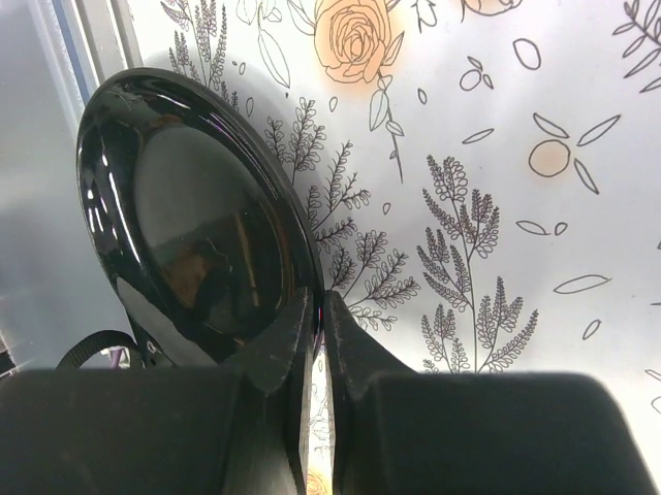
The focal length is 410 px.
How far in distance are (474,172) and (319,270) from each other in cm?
6.2

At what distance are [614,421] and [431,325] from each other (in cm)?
11.0

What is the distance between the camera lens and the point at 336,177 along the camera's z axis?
14.1 centimetres

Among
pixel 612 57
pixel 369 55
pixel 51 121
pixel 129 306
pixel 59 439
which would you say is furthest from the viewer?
pixel 51 121

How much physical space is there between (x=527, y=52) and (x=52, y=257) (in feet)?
1.193

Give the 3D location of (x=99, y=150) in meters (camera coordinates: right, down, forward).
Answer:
(-0.097, -0.044, 0.175)

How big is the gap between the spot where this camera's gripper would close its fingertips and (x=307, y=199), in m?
0.038

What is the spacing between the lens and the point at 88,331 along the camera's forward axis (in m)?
0.345

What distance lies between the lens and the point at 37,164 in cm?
28.3

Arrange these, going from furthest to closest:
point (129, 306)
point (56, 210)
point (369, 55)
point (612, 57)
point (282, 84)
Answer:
point (56, 210) → point (129, 306) → point (282, 84) → point (369, 55) → point (612, 57)

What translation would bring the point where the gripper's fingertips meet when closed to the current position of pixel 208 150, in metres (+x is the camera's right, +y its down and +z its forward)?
(-0.041, -0.055, 0.000)

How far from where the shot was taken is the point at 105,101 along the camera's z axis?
161 millimetres

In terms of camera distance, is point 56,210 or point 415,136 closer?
point 415,136

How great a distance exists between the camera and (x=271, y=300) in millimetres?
165

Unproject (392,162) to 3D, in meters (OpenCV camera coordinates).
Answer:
(0.022, -0.028, 0.126)

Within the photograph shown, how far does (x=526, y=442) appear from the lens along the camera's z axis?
0.030 m

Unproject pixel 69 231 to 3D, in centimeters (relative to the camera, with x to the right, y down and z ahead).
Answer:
(-18.3, -1.4, 29.1)

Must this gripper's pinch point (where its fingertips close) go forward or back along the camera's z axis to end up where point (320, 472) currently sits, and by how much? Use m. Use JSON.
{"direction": "forward", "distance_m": 0.063}

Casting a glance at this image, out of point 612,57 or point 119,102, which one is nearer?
point 612,57

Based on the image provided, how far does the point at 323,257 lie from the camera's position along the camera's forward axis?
0.157m

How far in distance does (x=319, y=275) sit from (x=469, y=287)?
5.1cm

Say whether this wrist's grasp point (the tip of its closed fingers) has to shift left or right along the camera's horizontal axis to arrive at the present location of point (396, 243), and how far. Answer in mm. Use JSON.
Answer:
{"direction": "right", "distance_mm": 26}

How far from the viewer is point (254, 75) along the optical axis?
0.145 metres

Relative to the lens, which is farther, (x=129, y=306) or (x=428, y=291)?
(x=129, y=306)

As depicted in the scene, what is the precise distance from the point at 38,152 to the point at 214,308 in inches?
7.60

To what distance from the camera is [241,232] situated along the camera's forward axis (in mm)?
161

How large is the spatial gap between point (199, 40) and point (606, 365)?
175 millimetres
